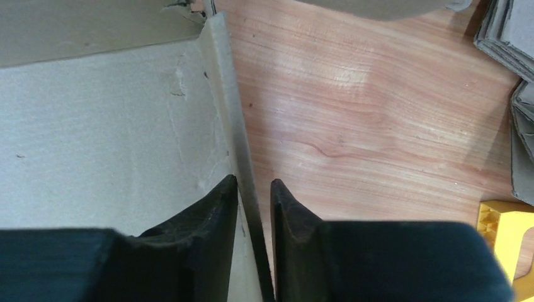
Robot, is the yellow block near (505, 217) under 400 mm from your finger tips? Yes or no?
Yes

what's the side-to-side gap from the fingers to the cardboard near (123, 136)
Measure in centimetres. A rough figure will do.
Should be 7 cm left.

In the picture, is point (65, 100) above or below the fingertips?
In the picture, point (65, 100) is above the fingertips.

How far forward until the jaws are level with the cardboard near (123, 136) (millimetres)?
About 15 mm.

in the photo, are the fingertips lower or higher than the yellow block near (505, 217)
The fingertips are higher in the photo.

